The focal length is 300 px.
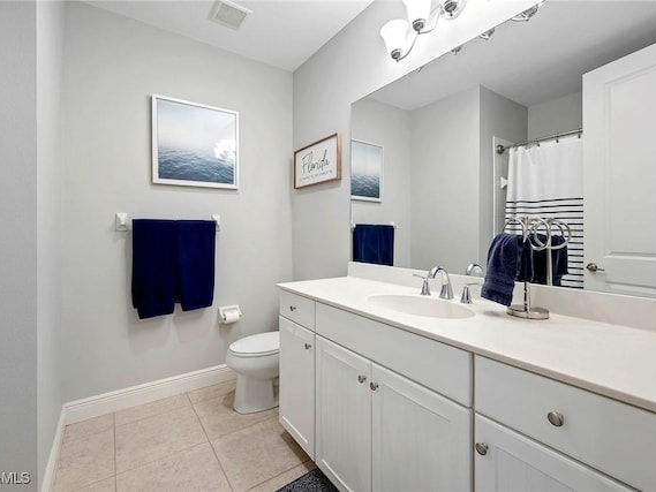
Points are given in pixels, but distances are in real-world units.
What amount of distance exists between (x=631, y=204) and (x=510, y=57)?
707 millimetres

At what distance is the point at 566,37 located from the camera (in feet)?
3.40

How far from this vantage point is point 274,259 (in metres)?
2.38

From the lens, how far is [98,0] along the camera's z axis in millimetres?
1634

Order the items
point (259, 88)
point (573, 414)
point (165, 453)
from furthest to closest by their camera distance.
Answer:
1. point (259, 88)
2. point (165, 453)
3. point (573, 414)

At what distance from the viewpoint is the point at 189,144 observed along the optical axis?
76.9 inches

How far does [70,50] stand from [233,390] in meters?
2.29

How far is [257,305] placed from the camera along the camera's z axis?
2301 millimetres

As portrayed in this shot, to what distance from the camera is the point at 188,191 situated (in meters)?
1.98

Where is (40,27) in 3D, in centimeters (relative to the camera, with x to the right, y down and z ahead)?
(-103, -79, 104)

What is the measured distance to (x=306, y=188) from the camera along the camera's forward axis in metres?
2.27

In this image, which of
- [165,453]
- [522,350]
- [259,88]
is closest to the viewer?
[522,350]

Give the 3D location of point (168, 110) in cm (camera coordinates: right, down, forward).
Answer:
(-103, -88, 188)

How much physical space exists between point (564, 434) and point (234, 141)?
7.28 ft

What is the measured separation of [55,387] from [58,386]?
4.0 inches

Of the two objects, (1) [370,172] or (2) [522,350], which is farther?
(1) [370,172]

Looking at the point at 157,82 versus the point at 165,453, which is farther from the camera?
the point at 157,82

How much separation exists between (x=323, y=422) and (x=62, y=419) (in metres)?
1.49

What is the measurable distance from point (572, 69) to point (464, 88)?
1.31ft

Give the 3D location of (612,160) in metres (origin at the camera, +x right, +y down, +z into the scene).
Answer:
(0.87, -0.26, 0.94)

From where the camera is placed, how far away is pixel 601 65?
96 cm

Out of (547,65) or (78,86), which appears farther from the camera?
(78,86)

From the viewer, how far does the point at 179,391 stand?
6.50 feet
